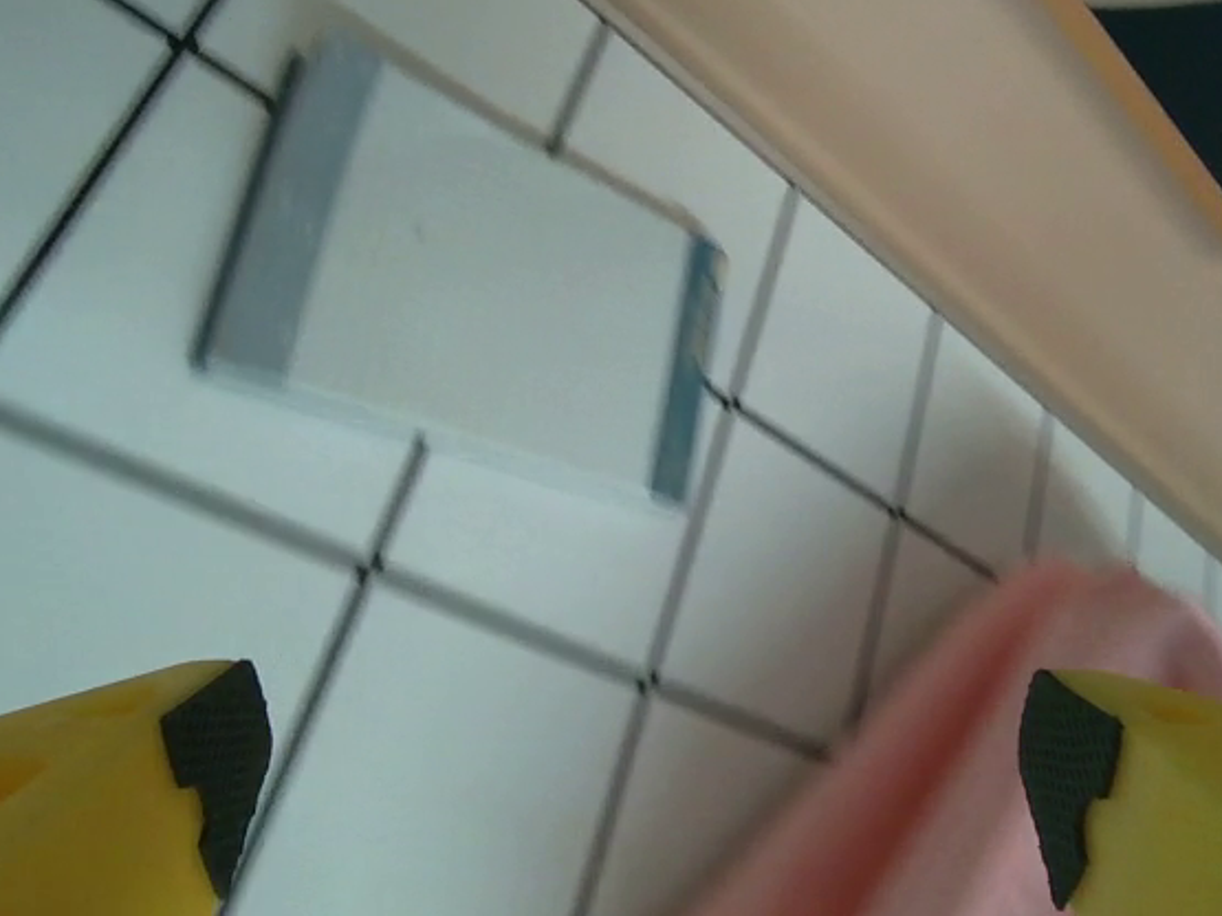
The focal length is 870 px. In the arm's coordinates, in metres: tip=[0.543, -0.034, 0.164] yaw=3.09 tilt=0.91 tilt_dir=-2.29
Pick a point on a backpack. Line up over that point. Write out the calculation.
Backpack: pixel (921, 762)
Going straight down, the gripper lands at: (254, 634)
Offset right in the image ≈ 0.205 m
Offset up in the image ≈ -0.049 m
Image right, in the arm's axes = (cos(yaw), sin(yaw)) = (cos(3.09), sin(3.09)) = (-0.999, 0.052)
Image up, in the arm's axes = (-sin(yaw), cos(yaw)) = (-0.052, -0.999)
Move = offset right * image right + offset up * image up = 0.205 * (-0.999, 0.052) + (-0.049) * (-0.052, -0.999) = (-0.202, 0.060) m
Goal = tip + move = (0.543, -0.034) + (-0.202, 0.060) = (0.341, 0.026) m
Distance to move = sqrt((-0.202)^2 + 0.060^2) = 0.211 m
Lined up before the move (within 0.02 m)? 0.211 >= 0.02, so no
